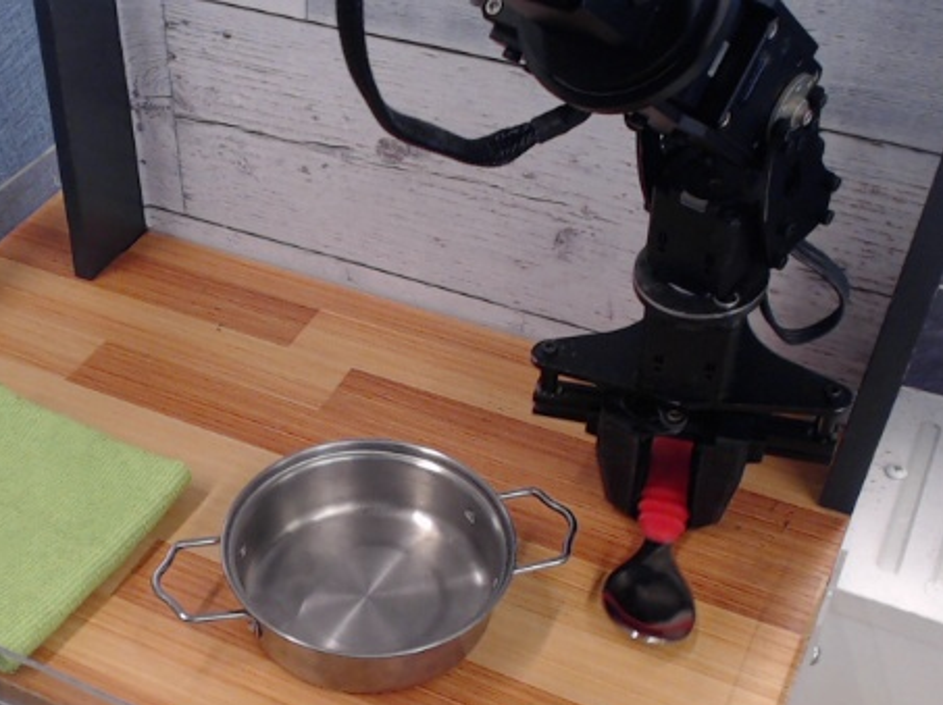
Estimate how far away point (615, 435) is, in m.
0.436
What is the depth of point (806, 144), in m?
0.341
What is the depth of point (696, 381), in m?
0.409
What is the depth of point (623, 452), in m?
0.441
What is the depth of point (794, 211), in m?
0.359
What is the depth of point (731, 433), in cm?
42.3
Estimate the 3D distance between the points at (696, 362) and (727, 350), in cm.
1.1
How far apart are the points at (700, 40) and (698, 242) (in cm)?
10.7
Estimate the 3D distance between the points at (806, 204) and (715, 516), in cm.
12.6
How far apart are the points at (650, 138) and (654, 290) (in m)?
0.046
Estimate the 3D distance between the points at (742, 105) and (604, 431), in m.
0.146
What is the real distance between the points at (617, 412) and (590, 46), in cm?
19.3
